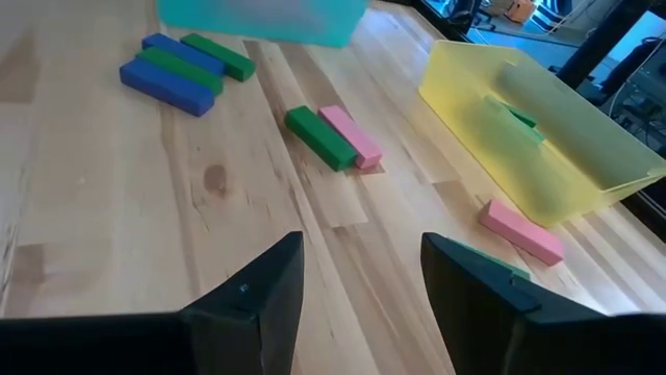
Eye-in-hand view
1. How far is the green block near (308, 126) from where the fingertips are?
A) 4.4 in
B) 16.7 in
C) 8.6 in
C
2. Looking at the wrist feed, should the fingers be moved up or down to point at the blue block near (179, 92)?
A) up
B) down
A
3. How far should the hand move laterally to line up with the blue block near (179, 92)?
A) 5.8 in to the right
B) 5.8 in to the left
B
